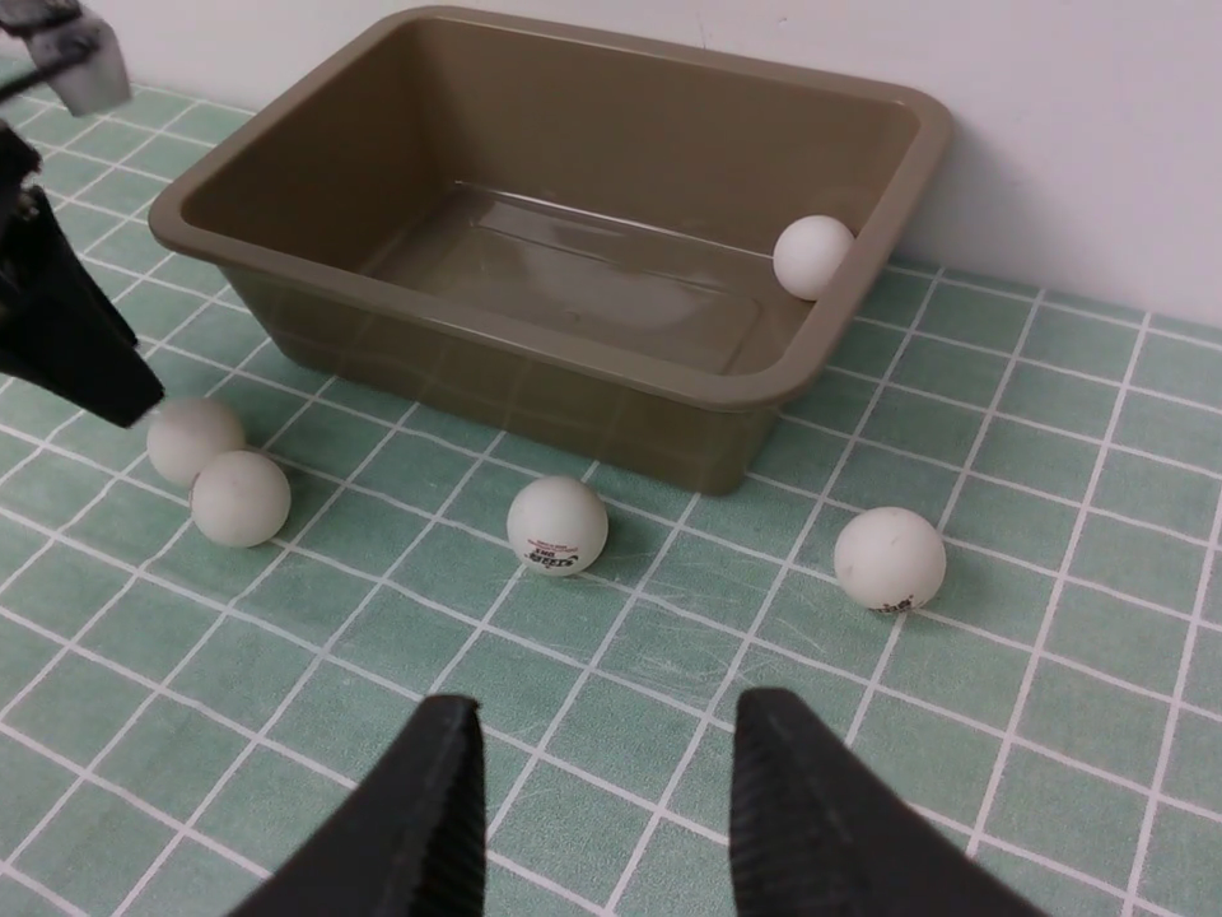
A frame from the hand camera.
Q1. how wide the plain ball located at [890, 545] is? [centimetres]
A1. 4.0

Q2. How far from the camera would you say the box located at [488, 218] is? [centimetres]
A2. 64.4

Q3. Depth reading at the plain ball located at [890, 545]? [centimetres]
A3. 42.2

